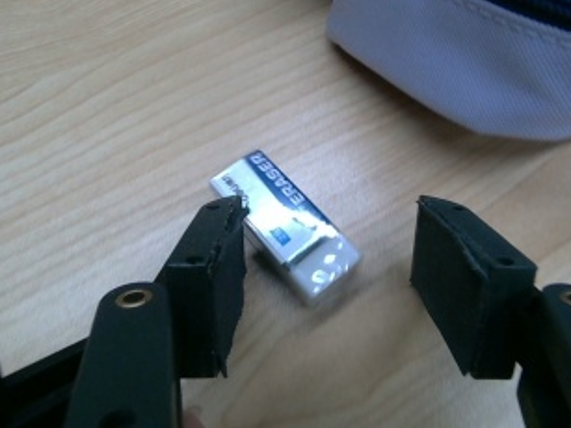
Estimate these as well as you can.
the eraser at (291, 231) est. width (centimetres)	2
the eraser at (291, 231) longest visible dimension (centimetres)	4
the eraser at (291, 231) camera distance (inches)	4
